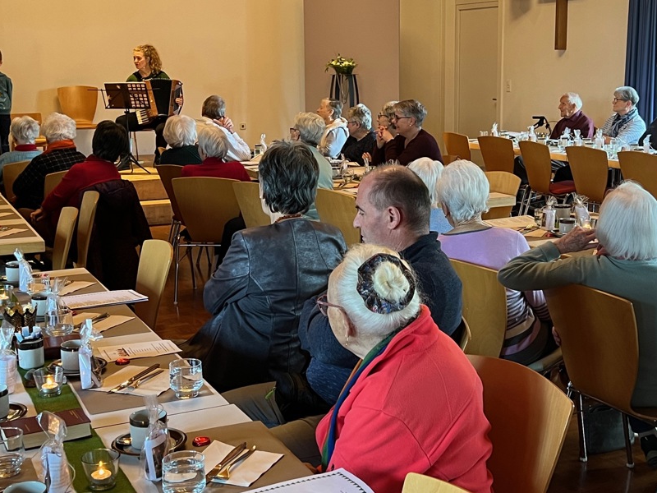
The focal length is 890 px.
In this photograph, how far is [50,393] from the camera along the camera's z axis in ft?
7.70

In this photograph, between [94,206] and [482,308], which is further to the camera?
[94,206]

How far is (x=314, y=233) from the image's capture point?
320 centimetres

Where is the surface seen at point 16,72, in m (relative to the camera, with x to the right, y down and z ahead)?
(-4.30, -2.39, 12.26)

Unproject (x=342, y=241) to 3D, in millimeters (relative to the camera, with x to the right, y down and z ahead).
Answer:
(50, -17, 3271)

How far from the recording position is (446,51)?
514 inches

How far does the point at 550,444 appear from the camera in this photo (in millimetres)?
2006

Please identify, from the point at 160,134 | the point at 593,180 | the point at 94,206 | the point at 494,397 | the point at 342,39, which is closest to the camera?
the point at 494,397

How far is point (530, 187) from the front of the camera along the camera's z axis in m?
8.42

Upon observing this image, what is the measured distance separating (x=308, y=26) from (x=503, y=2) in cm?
342

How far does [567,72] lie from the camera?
36.3 feet

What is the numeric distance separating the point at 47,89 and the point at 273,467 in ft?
37.8

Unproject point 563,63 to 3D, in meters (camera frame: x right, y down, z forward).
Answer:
(2.96, -2.30, 11.08)

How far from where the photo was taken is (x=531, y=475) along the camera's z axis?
2046 millimetres

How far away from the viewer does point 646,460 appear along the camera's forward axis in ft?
11.7

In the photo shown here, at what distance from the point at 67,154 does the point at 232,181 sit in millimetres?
1364

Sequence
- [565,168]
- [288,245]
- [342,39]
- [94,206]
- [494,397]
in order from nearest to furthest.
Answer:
[494,397], [288,245], [94,206], [565,168], [342,39]

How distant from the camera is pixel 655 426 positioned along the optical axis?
3107 millimetres

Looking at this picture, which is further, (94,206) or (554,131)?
(554,131)

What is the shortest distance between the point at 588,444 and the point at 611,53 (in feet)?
25.8

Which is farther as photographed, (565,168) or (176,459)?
(565,168)

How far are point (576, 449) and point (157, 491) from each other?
2405 millimetres

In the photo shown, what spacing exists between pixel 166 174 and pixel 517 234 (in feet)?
12.8
